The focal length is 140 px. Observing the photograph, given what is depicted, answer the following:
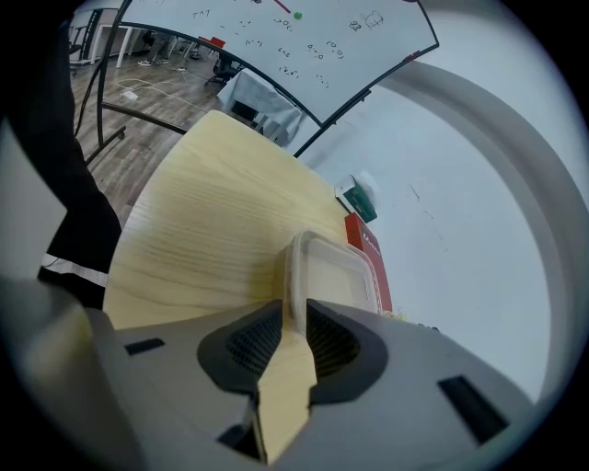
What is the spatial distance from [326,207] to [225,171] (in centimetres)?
24.2

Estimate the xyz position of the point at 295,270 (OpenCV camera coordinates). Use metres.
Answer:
(0.002, 0.036, 0.127)

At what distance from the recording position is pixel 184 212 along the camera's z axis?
0.112 meters

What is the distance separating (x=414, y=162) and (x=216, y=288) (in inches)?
28.08

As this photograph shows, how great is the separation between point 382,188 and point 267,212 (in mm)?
541

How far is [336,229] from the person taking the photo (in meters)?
0.324

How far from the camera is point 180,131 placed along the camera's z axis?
51.1 centimetres

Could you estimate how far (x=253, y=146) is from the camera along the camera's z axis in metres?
0.235

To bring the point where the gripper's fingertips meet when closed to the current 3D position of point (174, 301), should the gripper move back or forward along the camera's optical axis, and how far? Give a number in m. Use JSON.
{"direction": "back", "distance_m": 0.026}

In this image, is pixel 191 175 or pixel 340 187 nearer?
pixel 191 175

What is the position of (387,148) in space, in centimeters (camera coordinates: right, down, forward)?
(43.3, -38.7, 50.6)

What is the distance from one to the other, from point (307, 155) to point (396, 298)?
3.273ft

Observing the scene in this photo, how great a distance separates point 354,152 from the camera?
0.641 m

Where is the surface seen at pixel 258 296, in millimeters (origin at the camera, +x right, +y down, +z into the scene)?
(-36, 65, 131)

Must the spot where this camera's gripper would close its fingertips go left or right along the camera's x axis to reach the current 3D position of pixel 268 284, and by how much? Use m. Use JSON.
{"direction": "left", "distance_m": 0.021}

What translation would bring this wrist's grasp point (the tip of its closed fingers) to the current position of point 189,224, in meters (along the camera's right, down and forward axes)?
(-0.092, -0.061, 0.006)

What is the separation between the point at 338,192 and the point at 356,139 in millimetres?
494

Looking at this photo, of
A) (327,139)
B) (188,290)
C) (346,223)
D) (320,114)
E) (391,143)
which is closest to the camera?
(188,290)

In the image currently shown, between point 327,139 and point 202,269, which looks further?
point 327,139

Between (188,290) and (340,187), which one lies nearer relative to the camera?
(188,290)

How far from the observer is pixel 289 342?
12.8 centimetres

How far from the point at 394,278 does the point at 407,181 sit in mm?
370

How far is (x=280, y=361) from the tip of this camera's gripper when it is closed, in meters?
0.079

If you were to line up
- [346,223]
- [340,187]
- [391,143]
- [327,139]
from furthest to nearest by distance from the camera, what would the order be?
[327,139] > [391,143] > [340,187] > [346,223]

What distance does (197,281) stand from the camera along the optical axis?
10.0 cm

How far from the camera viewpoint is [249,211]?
0.169 metres

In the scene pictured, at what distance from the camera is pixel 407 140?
43.9 centimetres
